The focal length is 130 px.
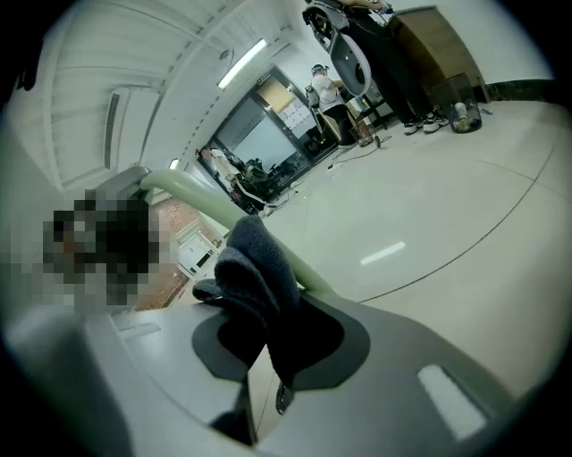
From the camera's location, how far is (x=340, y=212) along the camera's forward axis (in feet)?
2.014

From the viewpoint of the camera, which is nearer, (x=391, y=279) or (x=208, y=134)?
(x=391, y=279)

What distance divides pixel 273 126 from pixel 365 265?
11.867 ft

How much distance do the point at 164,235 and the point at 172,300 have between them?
178.4 centimetres

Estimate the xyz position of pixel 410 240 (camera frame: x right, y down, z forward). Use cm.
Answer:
(30.1, 4.2, 25.9)

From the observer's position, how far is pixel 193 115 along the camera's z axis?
2285 millimetres

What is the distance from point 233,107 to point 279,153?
1.811 m

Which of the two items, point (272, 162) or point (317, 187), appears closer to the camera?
point (317, 187)

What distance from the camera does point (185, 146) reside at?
2.957 meters

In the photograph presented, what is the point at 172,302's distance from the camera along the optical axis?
2361 millimetres

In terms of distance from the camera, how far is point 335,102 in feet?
4.809

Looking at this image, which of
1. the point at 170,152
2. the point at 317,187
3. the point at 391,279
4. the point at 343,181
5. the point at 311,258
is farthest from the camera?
the point at 170,152

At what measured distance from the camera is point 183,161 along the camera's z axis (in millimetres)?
3320

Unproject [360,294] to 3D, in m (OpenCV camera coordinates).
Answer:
(0.165, 0.160, 0.259)

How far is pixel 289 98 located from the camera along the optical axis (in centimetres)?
244.5

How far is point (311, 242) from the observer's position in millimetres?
589

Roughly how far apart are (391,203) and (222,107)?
414.9cm

